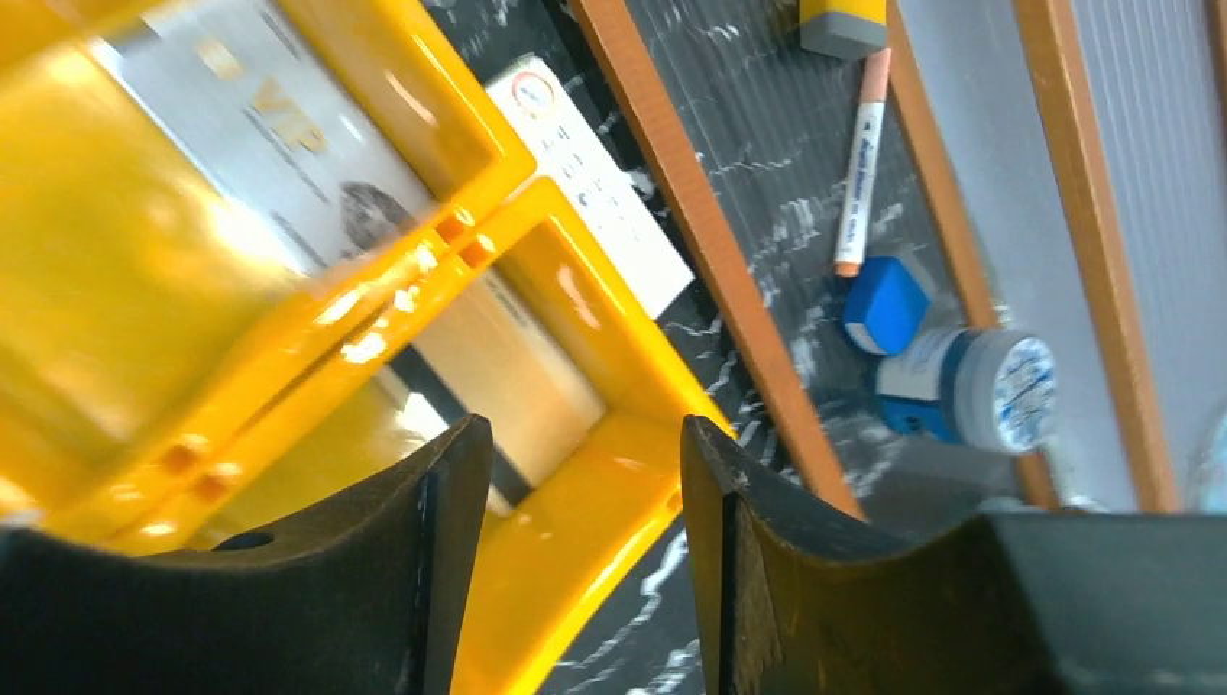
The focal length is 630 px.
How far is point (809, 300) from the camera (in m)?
0.344
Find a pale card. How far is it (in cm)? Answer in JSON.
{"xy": [508, 364], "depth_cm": 25.7}
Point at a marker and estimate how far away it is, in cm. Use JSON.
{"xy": [860, 161], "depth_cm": 32.8}
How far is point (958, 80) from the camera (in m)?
0.366
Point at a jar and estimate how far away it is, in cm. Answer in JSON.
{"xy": [984, 393], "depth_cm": 30.3}
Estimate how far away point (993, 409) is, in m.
0.301
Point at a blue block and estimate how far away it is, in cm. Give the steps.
Pixel: (887, 304)
Edge pixels: (855, 343), (911, 271)
Apparent size = sqrt((911 - 855)^2 + (343 - 271)^2) = 91 px
Physical size: about 4.8 cm
Depth = focal length * physical size / apparent size = 630 * 4.8 / 91 = 33.2 cm
